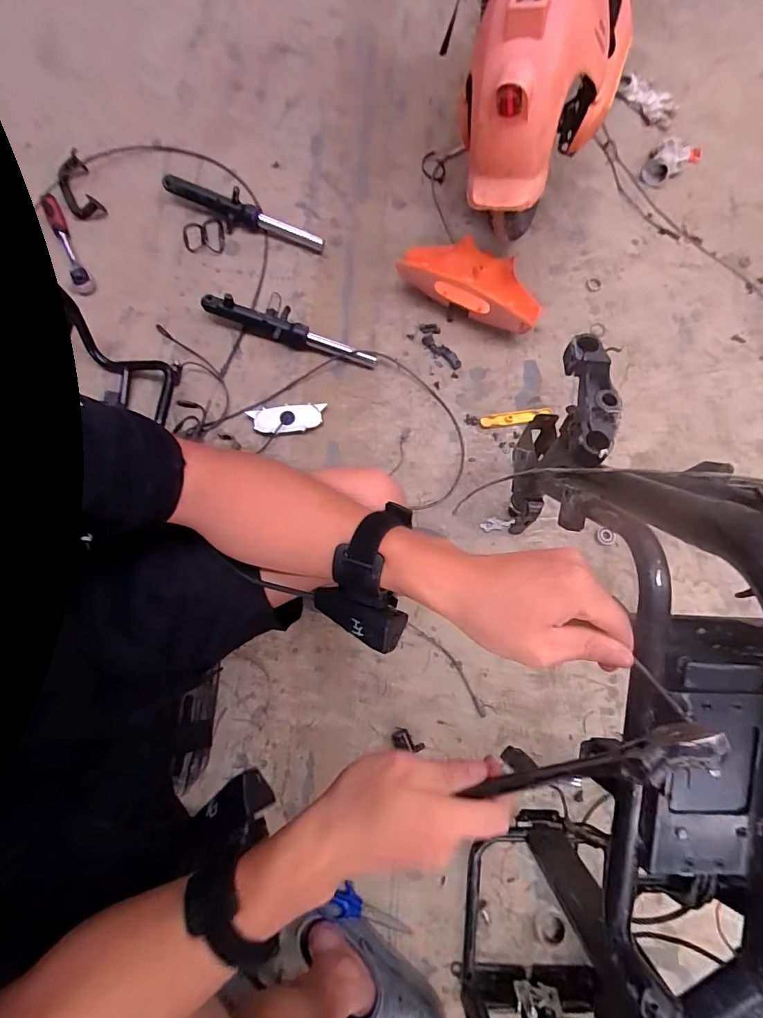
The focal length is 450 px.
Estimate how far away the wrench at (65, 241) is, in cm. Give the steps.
Edges: (45, 193), (86, 292)
Real span parallel to the image plane ≈ 22.0 cm
Span in pixels = √((86 − 45)² + (292 − 193)²) = 107 px
Distance from the camera = focal length × real span / span in pixels = 450 × 22.0 / 107 = 92.5 cm
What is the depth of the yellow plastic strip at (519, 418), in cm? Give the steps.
Edges: (477, 423), (549, 414)
Real span parallel to the image plane ≈ 14.9 cm
Span in pixels = √((549 − 477)² + (423 − 414)²) = 73 px
Distance from the camera = focal length × real span / span in pixels = 450 × 14.9 / 73 = 91.8 cm
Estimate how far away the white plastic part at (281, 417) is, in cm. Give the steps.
Edges: (245, 413), (325, 409)
Real span parallel to the image plane ≈ 15.8 cm
Span in pixels = √((325 − 245)² + (413 − 409)²) = 80 px
Distance from the camera = focal length × real span / span in pixels = 450 × 15.8 / 80 = 88.9 cm
